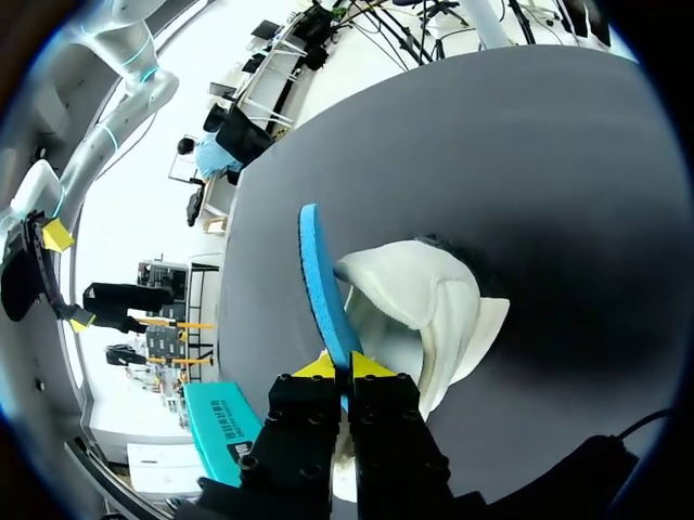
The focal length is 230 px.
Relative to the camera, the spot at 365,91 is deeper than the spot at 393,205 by 0.06 m.
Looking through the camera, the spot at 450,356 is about 0.10 m away.
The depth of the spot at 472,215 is 0.17 m.
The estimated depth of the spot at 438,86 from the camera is 0.20 m.
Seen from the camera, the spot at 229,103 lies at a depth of 2.25 m.
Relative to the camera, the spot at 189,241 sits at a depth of 2.39 m.
